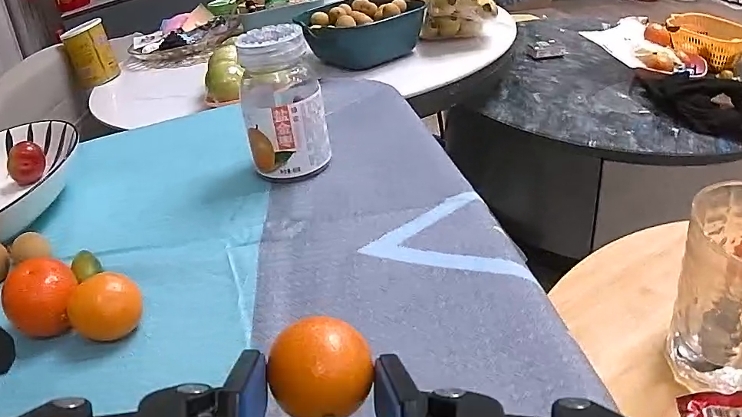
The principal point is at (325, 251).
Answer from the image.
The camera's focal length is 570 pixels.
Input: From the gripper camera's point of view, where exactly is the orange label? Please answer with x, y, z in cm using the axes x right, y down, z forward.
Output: (-2.0, -6.4, 31.5)
